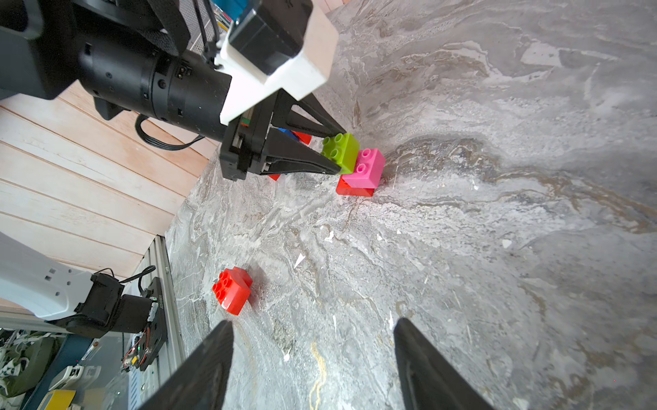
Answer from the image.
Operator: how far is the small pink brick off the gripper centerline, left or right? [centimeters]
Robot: 5.1cm to the right
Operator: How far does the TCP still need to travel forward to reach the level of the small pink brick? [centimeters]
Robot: around 15.1cm
